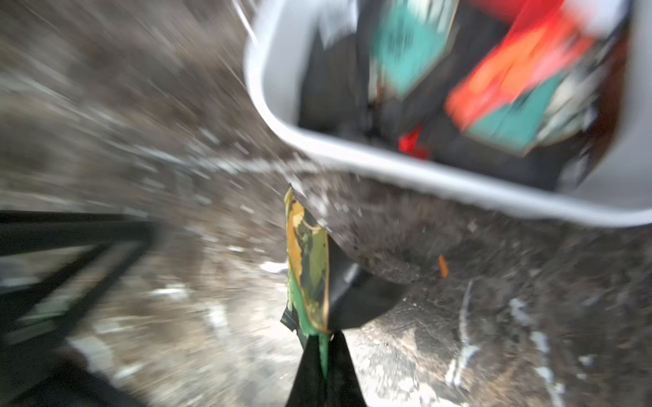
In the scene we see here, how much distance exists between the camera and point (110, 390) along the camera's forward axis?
0.651 feet

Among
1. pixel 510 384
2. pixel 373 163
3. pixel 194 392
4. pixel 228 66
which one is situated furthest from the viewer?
pixel 228 66

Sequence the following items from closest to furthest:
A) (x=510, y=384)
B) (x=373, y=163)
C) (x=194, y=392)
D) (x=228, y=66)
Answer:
(x=373, y=163)
(x=510, y=384)
(x=194, y=392)
(x=228, y=66)

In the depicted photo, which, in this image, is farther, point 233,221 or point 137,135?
point 137,135

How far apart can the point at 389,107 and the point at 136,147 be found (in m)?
0.25

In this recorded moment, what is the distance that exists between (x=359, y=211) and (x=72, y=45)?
0.38 m

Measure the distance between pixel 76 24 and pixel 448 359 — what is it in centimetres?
50.3

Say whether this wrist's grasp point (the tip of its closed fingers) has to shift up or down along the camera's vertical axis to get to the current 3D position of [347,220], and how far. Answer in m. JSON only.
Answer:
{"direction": "up", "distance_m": 0.042}

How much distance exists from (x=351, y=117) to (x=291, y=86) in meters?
0.05

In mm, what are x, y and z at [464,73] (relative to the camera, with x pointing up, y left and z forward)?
(76, -85, 136)

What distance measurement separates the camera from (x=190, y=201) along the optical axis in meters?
0.22

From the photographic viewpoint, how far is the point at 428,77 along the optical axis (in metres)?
0.14

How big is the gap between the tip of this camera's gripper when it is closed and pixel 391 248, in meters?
0.10

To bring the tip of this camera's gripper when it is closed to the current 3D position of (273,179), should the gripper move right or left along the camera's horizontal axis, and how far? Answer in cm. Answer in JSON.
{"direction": "left", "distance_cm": 4.4}

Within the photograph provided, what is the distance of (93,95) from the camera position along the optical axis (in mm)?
253

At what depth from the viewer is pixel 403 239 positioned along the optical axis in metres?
0.18

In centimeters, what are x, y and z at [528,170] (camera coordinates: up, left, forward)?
(2.1, -11.9, 13.2)

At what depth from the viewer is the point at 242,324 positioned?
193 mm

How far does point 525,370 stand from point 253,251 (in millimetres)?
217

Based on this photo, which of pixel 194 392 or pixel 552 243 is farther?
pixel 194 392

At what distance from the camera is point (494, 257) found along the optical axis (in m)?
0.17

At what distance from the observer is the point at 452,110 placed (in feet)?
0.46

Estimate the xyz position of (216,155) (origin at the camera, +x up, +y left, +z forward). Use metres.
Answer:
(0.047, 0.100, 0.218)

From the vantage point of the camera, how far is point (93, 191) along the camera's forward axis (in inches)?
9.25

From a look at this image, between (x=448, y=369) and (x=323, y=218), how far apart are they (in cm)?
13.9

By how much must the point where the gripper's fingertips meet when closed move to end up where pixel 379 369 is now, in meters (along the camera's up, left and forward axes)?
(-0.062, -0.042, 0.077)
